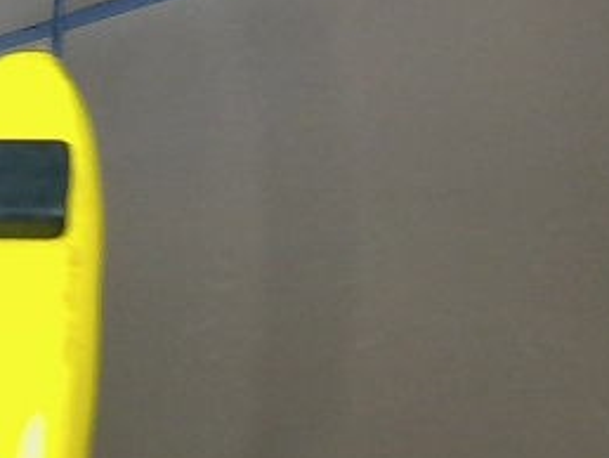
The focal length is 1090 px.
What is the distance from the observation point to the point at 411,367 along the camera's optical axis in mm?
416

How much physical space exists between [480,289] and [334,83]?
0.108 m

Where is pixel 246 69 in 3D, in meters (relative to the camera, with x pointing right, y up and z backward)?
(-0.026, 0.071, -0.486)

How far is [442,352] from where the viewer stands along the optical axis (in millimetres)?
407

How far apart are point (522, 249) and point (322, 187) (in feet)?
0.311

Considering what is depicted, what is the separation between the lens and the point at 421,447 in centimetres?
41.0

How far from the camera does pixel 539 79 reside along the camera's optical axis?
390 mm

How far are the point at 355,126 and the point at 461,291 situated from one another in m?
0.082

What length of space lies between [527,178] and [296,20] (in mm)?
134

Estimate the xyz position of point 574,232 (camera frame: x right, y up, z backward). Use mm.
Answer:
(89, 0, -377)

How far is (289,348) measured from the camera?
456 millimetres

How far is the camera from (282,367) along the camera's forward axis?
1.500ft

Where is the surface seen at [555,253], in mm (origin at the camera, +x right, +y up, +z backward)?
(84, -8, -380)

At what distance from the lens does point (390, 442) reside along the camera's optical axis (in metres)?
0.419

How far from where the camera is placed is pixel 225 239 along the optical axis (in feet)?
1.594

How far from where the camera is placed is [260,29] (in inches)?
18.98
